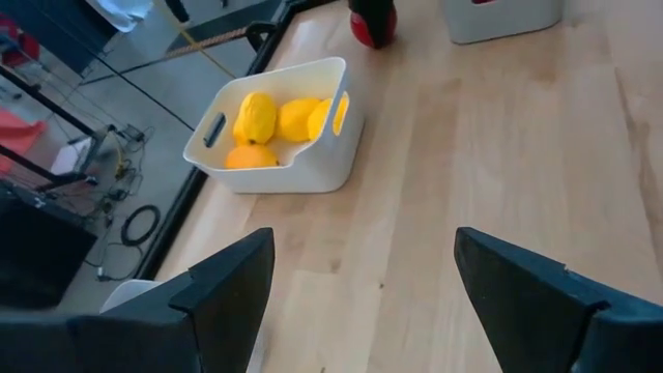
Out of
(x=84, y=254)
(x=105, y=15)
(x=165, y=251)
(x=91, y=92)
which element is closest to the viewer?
(x=165, y=251)

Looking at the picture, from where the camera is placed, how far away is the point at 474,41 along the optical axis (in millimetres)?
417

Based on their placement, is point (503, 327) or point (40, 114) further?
point (40, 114)

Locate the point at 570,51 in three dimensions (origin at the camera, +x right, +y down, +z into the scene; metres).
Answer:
(0.248, -0.146, 0.349)

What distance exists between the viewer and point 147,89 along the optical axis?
3.172 meters

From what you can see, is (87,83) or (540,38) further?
(87,83)

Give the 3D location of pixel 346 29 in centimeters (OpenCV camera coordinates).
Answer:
(2.1, -27.1, 56.6)

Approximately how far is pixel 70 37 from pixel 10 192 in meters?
2.878

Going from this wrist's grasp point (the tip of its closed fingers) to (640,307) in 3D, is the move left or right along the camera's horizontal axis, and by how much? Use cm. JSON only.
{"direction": "right", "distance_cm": 4.4}

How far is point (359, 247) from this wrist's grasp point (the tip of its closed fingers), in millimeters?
219

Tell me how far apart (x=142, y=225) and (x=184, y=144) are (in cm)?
61.9

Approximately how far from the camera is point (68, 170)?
2.477 m

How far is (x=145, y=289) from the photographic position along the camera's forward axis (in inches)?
11.89

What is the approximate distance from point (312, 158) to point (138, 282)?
0.649 ft

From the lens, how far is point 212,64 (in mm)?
2849

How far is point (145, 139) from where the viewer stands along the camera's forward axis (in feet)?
8.547

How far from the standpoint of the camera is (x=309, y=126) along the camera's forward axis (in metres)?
0.391

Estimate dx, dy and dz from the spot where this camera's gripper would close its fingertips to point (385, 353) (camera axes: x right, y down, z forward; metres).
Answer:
(0.030, 0.110, 0.153)

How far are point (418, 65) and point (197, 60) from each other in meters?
3.105

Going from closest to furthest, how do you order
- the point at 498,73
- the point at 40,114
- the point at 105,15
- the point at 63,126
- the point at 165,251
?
the point at 498,73, the point at 165,251, the point at 63,126, the point at 40,114, the point at 105,15

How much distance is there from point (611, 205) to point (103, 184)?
9.675ft

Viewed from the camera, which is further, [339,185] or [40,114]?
[40,114]

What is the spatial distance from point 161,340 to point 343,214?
30.7cm

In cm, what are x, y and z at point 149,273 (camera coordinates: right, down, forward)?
(-23.2, 10.5, 41.9)

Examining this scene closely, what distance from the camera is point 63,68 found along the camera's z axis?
3.625m

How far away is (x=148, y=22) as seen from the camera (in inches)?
175.16

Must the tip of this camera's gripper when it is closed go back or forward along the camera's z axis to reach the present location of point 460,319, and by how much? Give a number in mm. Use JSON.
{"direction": "forward", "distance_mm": 144}
